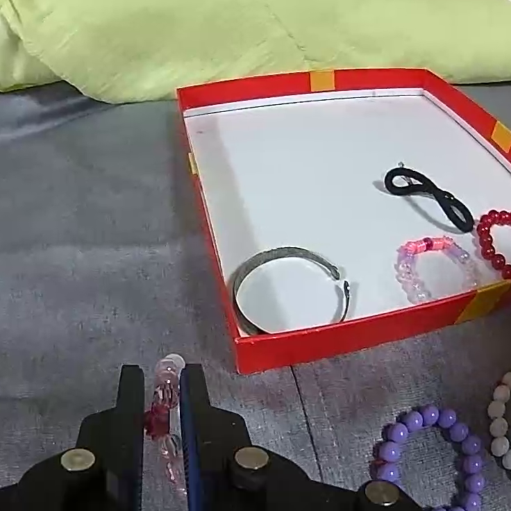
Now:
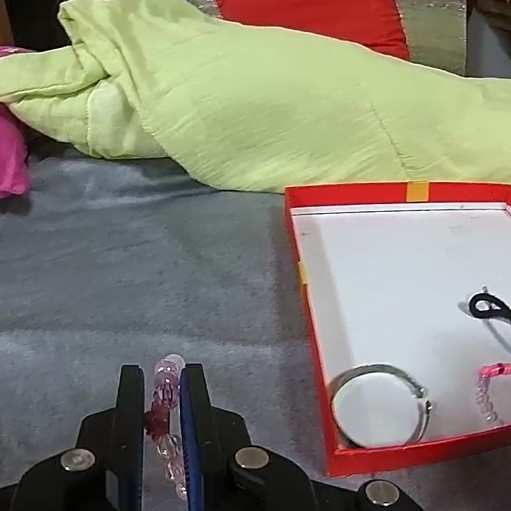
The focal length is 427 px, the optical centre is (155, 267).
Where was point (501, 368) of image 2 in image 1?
[429, 243]
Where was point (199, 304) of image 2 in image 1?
[92, 213]
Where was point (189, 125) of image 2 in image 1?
[73, 42]
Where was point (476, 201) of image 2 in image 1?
[388, 87]
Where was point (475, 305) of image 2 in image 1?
[392, 182]
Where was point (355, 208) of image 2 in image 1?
[255, 102]
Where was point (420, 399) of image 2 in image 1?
[337, 281]
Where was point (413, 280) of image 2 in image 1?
[320, 163]
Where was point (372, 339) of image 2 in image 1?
[277, 223]
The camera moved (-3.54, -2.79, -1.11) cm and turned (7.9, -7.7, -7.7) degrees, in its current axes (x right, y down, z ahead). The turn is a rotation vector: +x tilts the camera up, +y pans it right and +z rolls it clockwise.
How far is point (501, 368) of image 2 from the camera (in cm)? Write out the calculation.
In image 1: (429, 243)
Lens distortion: too large to triangulate
Estimated depth ≈ 20.2 cm
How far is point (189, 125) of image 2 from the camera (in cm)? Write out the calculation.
In image 1: (73, 42)
Lens distortion: too large to triangulate
Estimated depth ≈ 41.3 cm
